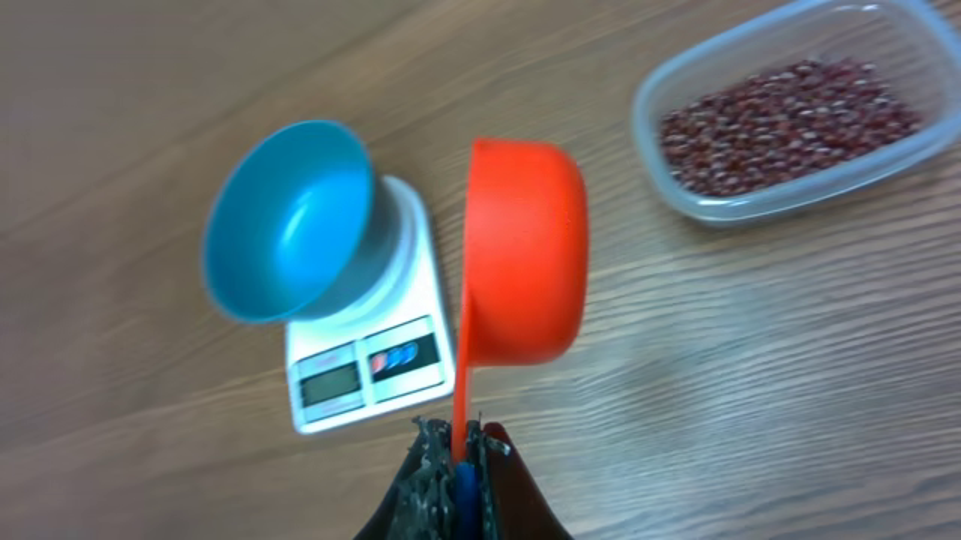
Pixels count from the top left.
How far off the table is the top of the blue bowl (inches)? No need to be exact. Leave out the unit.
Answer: 4
